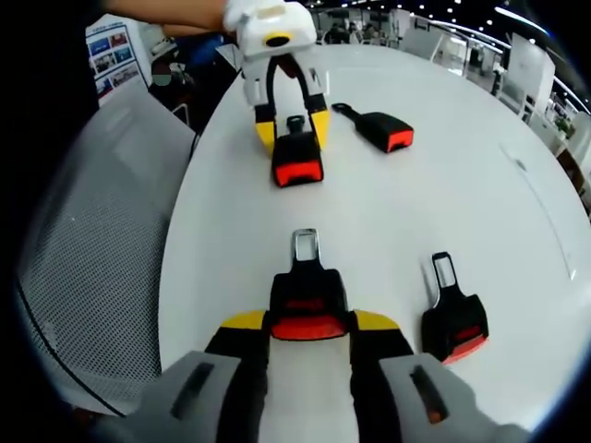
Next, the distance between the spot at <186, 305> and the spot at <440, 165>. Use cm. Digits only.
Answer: 32.2
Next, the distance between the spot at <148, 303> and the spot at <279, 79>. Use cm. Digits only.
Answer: 60.6
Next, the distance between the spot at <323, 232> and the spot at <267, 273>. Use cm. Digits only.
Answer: 6.0
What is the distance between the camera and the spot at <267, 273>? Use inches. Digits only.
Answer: 6.1
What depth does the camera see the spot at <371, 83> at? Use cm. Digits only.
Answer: 36.9
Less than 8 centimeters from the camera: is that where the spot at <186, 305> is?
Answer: No
